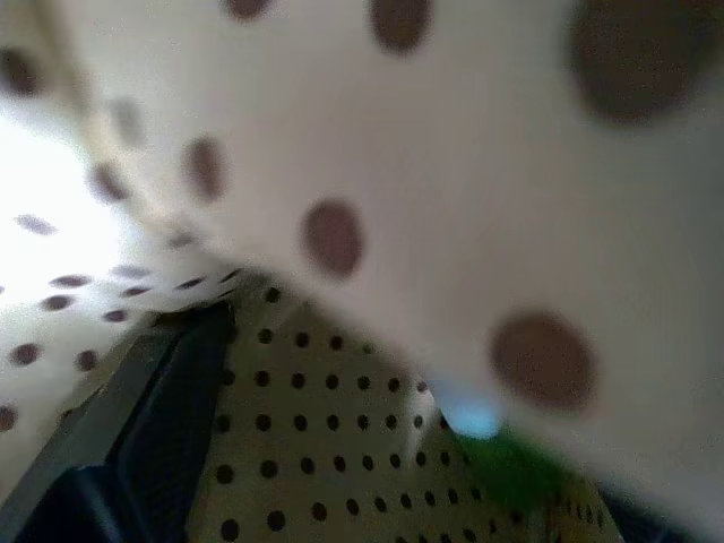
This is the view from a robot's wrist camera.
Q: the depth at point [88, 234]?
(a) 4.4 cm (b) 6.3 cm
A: (b)
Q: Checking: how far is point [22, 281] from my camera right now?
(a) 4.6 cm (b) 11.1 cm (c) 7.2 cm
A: (c)
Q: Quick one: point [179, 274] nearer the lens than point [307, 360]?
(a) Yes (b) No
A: (a)
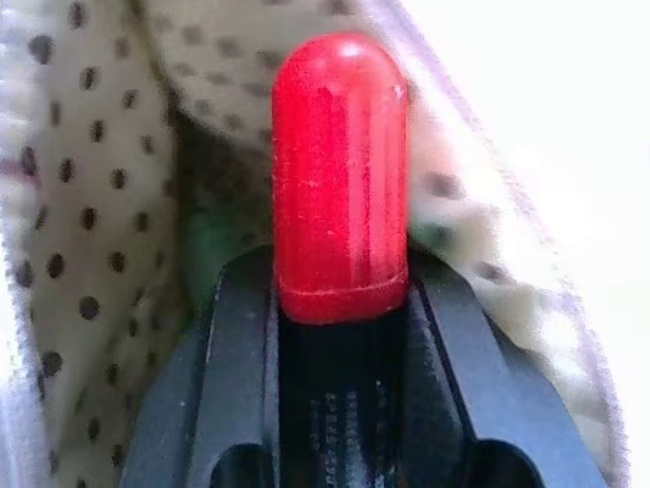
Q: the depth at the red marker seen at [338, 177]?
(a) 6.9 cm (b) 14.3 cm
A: (a)
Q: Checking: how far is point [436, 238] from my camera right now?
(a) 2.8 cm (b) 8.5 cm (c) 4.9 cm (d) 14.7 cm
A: (b)
